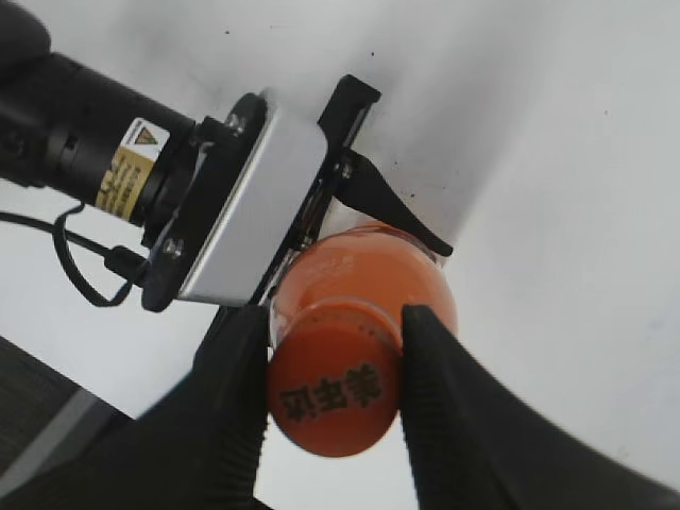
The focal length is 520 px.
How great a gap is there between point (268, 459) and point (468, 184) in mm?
231

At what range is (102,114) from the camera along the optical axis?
213 mm

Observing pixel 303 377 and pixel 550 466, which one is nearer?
pixel 550 466

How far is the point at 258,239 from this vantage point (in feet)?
0.551

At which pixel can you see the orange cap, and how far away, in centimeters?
(335, 392), 10.7 centimeters

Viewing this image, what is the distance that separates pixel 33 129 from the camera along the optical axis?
8.05 inches

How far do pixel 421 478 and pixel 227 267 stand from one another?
92 millimetres

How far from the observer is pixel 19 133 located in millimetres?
204

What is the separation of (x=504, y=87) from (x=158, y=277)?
0.849 ft

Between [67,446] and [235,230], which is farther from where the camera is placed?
[67,446]

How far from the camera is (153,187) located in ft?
0.716

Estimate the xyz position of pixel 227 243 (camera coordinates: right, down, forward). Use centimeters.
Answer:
(-3.6, 0.2, 16.4)

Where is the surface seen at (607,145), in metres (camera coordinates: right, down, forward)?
(0.168, -0.058, 0.333)

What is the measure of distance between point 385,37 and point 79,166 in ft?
0.704

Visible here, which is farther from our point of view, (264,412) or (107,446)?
(264,412)

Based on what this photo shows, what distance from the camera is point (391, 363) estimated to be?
108mm

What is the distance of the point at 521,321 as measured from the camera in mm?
344

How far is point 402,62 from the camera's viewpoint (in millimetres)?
344
